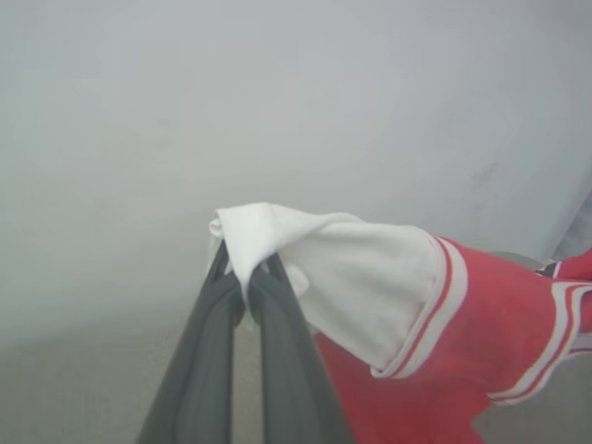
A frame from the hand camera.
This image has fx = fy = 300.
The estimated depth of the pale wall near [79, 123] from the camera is 380mm.
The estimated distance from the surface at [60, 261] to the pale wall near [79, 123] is 240mm.
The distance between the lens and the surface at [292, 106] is 489mm.
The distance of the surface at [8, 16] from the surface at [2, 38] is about 28mm.
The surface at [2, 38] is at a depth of 305mm.
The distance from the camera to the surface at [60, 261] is 459mm.
